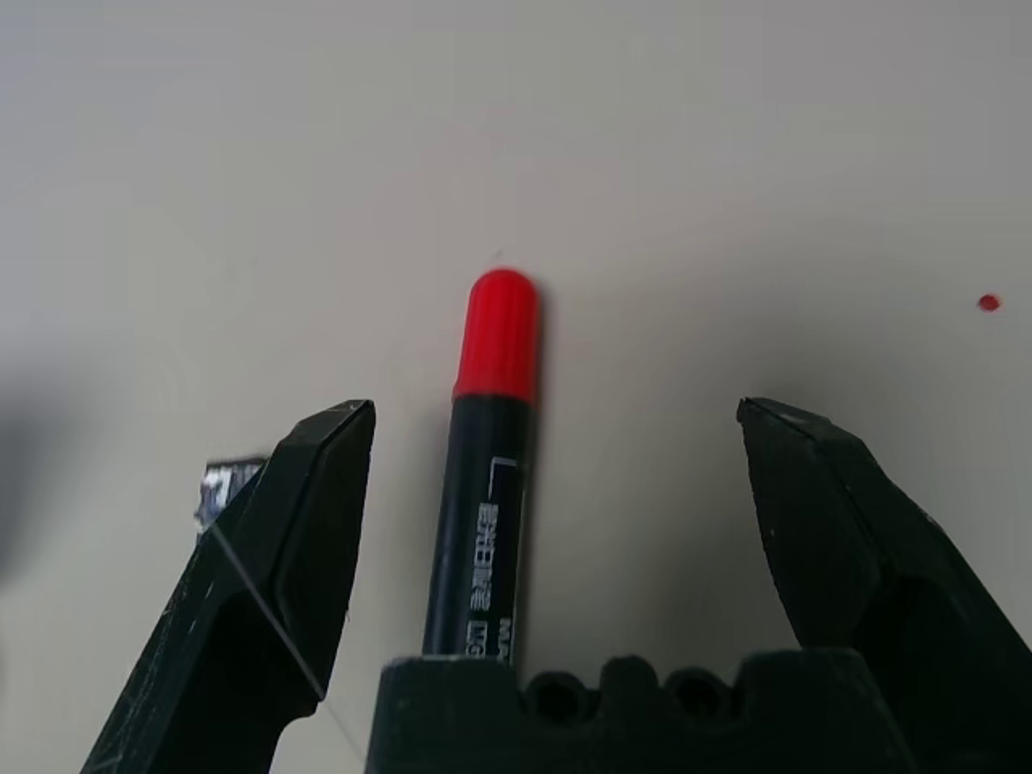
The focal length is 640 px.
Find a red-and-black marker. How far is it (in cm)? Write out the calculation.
Position in the image: (495, 353)
Opposite edges: (446, 459), (528, 467)
Apparent span = sqrt((528 - 446)**2 + (467 - 459)**2) = 82 px
True span ~ 1.9 cm
Depth = focal length * true span / apparent span = 640 * 1.9 / 82 = 14.8 cm
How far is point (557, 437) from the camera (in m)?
0.150
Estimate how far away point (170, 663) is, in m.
0.067
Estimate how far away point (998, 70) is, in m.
0.164
